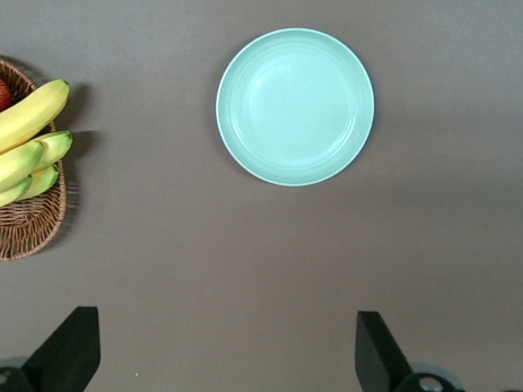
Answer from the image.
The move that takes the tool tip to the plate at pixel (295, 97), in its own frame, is 0.061 m right, 0.120 m up and 0.420 m forward.
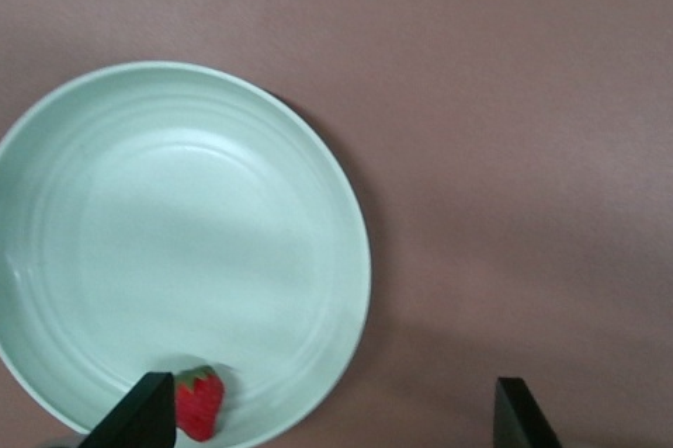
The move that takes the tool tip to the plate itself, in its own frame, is 0.097 m left, 0.039 m up and 0.125 m forward.
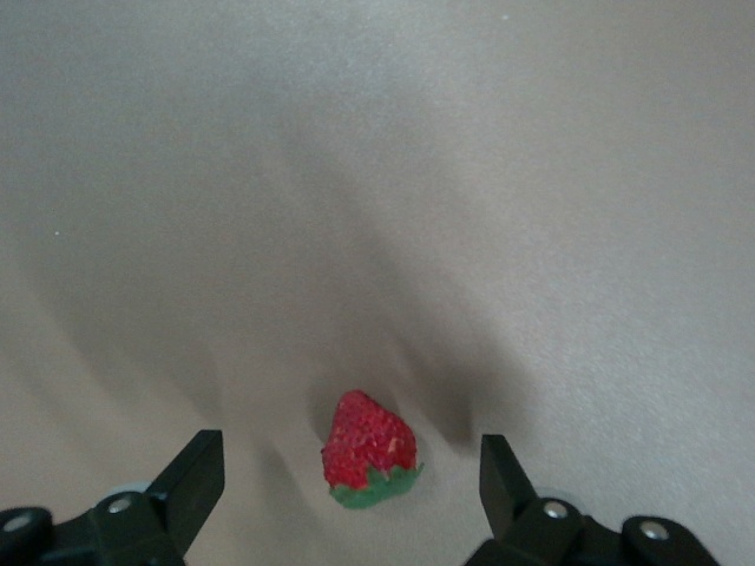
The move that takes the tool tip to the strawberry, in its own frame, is 0.006 m right, 0.013 m up and 0.022 m back.
